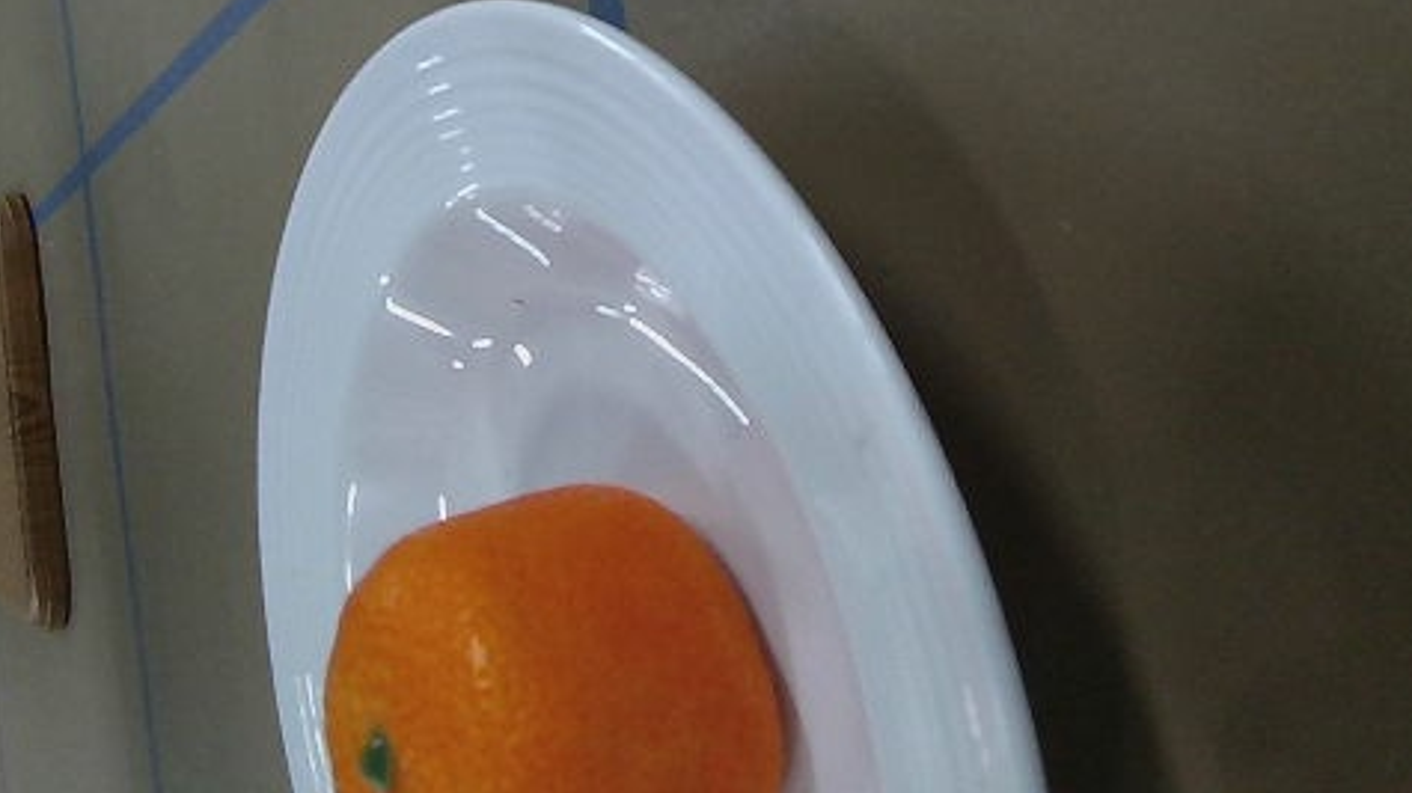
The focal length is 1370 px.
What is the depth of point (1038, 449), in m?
0.172
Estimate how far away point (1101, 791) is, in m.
0.168
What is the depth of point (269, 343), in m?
0.299
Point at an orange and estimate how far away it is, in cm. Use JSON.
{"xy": [560, 738], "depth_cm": 17.8}
